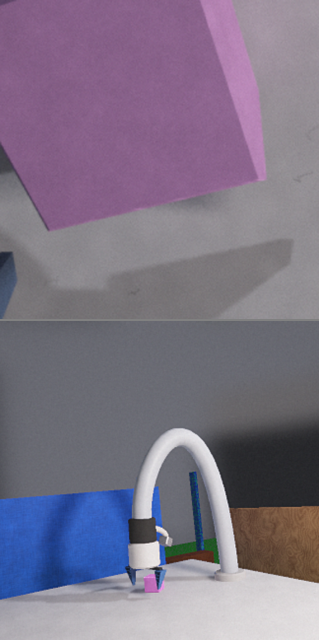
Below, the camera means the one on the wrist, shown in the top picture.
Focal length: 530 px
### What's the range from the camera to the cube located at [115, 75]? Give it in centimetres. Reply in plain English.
The camera sees the cube located at [115, 75] at a depth of 8.1 cm.

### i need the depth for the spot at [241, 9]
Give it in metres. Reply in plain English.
Looking through the camera, the spot at [241, 9] is about 0.114 m away.

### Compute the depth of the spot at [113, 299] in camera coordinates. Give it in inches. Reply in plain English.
The distance between the lens and the spot at [113, 299] is 6.4 in.

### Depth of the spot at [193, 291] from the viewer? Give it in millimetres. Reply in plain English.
Along the camera's viewing axis, the spot at [193, 291] is 157 mm out.

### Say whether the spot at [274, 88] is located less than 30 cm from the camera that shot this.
yes

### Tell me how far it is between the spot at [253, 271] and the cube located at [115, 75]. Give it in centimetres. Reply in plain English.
Between the spot at [253, 271] and the cube located at [115, 75], the distance is 8.9 cm.

